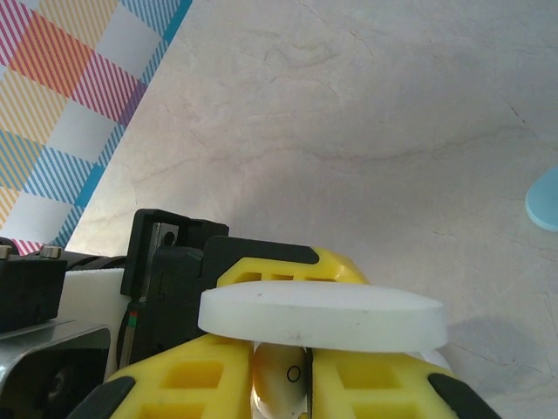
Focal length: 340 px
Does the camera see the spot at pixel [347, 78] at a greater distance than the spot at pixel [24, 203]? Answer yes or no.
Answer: no
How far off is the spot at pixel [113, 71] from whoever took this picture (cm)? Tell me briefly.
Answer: Roughly 58.4 centimeters.
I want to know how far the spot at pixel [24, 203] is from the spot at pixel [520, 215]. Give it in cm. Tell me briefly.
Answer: Around 68.9 centimeters, point to point.
